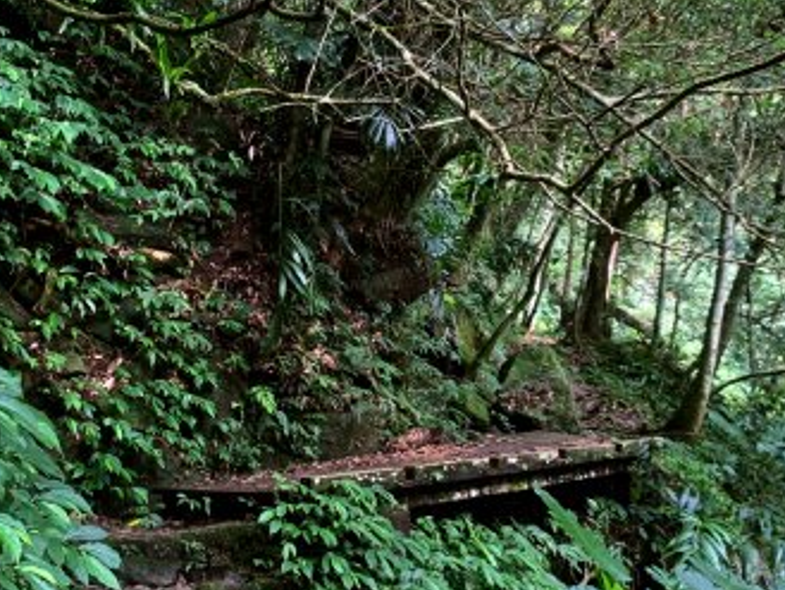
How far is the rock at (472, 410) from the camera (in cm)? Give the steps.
Opposite edges: (458, 385), (488, 429)
Physical span ≈ 39.5 cm
Span in the image = √((488 − 458)² + (429 − 385)²) = 53 px
Focal length ≈ 840 px
Distance from the camera = focal length × physical span / span in the image = 840 × 39.5 / 53 = 626.0 cm
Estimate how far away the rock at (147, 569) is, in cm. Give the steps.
Opposite edges: (121, 569), (179, 573)
Physical span ≈ 25.7 cm
Span in the image = √((179 − 121)² + (573 − 569)²) = 58 px
Distance from the camera = focal length × physical span / span in the image = 840 × 25.7 / 58 = 372.2 cm
